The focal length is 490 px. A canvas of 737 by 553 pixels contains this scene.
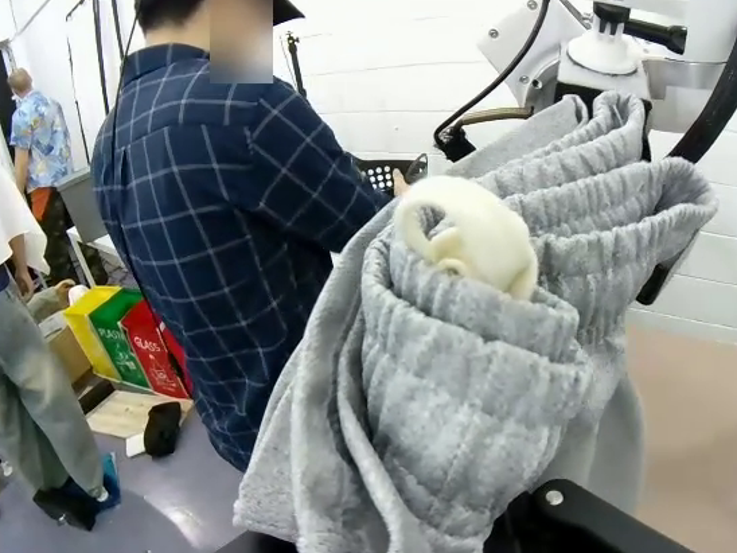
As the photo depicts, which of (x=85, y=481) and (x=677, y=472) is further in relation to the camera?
(x=85, y=481)

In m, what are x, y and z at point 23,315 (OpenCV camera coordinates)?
(-1.197, 0.134, 1.385)

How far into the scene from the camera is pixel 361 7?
5.880 ft

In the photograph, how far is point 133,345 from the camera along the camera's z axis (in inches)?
80.91

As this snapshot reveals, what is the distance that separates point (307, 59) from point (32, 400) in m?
1.832

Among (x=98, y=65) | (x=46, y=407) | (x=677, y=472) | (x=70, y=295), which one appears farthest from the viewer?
(x=98, y=65)

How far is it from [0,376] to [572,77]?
1887 millimetres

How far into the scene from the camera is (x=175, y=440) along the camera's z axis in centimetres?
186.1

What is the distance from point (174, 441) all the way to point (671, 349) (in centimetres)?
183.5

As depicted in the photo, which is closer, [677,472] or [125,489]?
[677,472]

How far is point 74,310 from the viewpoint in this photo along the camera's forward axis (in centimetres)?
219.6

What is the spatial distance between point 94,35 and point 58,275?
1.714 metres

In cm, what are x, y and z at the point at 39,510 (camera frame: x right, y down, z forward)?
(-143.8, 100.9, 159.1)

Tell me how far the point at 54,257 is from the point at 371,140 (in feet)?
7.306

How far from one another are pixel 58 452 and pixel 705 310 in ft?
8.576

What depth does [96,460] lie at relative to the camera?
1.656 metres

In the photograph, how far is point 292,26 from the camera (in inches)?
79.24

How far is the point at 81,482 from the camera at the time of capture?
63.13 inches

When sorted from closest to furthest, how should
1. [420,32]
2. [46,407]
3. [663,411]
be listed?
1. [663,411]
2. [46,407]
3. [420,32]

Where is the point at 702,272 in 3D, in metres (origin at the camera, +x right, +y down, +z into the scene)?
(1.279, -0.015, 1.559)

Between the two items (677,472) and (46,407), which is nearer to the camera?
(677,472)

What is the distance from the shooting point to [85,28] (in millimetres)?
2847

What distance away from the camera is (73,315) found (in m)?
2.184
